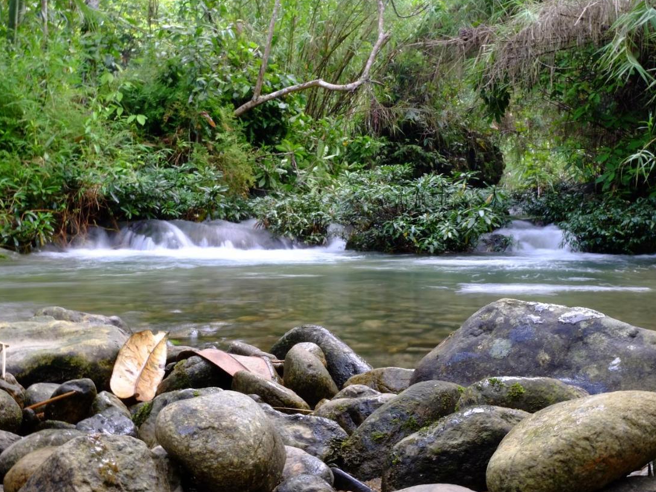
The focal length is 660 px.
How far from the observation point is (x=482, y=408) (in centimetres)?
191

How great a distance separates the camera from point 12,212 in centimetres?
968

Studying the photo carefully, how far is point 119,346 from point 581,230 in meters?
9.39

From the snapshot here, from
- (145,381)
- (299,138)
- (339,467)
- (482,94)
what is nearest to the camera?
(339,467)

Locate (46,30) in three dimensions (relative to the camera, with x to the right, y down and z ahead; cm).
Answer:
(-465, -356, 1085)

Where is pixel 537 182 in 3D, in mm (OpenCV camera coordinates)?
(4883, -1492, 15382)

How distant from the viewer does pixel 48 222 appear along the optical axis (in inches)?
388

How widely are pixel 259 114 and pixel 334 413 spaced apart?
1203 centimetres

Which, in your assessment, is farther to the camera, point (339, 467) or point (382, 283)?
point (382, 283)

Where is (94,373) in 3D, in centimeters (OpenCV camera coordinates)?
(-99, 54, 278)

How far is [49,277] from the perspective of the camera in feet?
24.3

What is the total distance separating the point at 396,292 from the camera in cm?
617

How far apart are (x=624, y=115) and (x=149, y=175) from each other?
26.9ft

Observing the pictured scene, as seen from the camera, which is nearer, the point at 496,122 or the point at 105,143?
the point at 105,143

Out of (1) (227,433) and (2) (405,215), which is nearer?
(1) (227,433)

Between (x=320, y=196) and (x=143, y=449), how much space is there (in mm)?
10501

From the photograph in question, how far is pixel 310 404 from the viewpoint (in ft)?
9.36

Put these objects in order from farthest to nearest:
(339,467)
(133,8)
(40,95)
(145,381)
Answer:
(133,8), (40,95), (145,381), (339,467)

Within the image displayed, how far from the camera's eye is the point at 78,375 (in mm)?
2749

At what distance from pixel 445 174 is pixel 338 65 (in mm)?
3720

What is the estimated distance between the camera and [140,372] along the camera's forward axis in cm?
281

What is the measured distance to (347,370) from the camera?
318 cm

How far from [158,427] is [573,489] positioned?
1.02 metres
